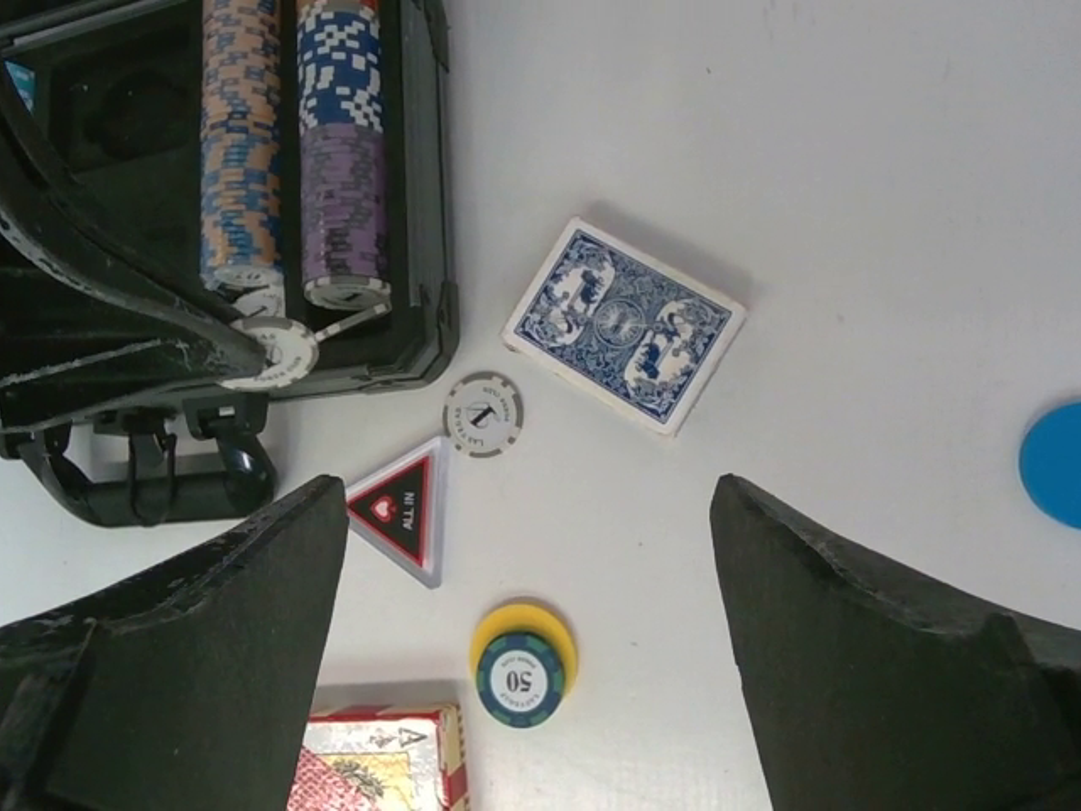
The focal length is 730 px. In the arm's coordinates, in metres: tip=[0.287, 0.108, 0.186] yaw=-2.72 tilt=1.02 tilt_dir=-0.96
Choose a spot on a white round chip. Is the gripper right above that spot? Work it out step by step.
White round chip: at (483, 414)
Spot straight below the gripper: (651, 484)
Offset right in the picture ≈ -0.080 m
Offset up in the picture ≈ 0.032 m
Picture right, in the arm's axes = (cos(yaw), sin(yaw)) = (cos(-2.72), sin(-2.72)) = (-0.912, -0.409)
Picture up, in the arm's axes = (-sin(yaw), cos(yaw)) = (0.409, -0.912)
Move = offset right * picture right + offset up * picture up = -0.080 * (-0.912, -0.409) + 0.032 * (0.409, -0.912) = (0.086, 0.004) m
Goal = tip + move = (0.287, 0.108) + (0.086, 0.004) = (0.373, 0.112) m
Length of the move = sqrt(0.086^2 + 0.004^2) = 0.086 m
Lined up (within 0.02 m)? 0.086 >= 0.02, so no
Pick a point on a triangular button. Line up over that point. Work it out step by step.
Triangular button: at (394, 499)
Spot straight below the gripper: (651, 484)
Offset right in the picture ≈ -0.122 m
Offset up in the picture ≈ -0.008 m
Picture right, in the arm's axes = (cos(yaw), sin(yaw)) = (cos(-2.72), sin(-2.72)) = (-0.912, -0.409)
Picture up, in the arm's axes = (-sin(yaw), cos(yaw)) = (0.409, -0.912)
Move = offset right * picture right + offset up * picture up = -0.122 * (-0.912, -0.409) + (-0.008) * (0.409, -0.912) = (0.108, 0.057) m
Goal = tip + move = (0.287, 0.108) + (0.108, 0.057) = (0.395, 0.165) m
Length of the move = sqrt(0.108^2 + 0.057^2) = 0.122 m
Lined up already (within 0.02 m)? 0.122 >= 0.02, so no
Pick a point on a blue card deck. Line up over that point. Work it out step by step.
Blue card deck: at (622, 325)
Spot straight below the gripper: (651, 484)
Offset right in the picture ≈ -0.010 m
Offset up in the picture ≈ 0.069 m
Picture right, in the arm's axes = (cos(yaw), sin(yaw)) = (cos(-2.72), sin(-2.72)) = (-0.912, -0.409)
Picture up, in the arm's axes = (-sin(yaw), cos(yaw)) = (0.409, -0.912)
Move = offset right * picture right + offset up * picture up = -0.010 * (-0.912, -0.409) + 0.069 * (0.409, -0.912) = (0.037, -0.059) m
Goal = tip + move = (0.287, 0.108) + (0.037, -0.059) = (0.324, 0.049) m
Length of the move = sqrt(0.037^2 + (-0.059)^2) = 0.070 m
Lined up already (within 0.02 m)? 0.070 >= 0.02, so no
